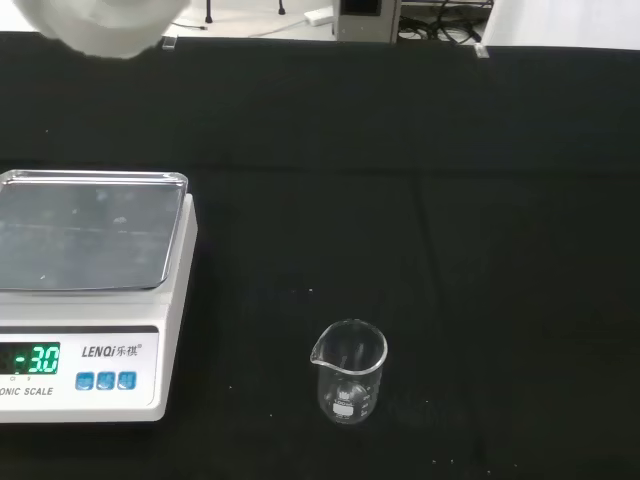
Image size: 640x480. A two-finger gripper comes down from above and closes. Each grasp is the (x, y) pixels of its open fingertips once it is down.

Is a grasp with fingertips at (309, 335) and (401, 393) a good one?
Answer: Yes

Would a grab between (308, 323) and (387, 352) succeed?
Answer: No

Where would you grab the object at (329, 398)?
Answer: [[299, 357], [396, 373]]

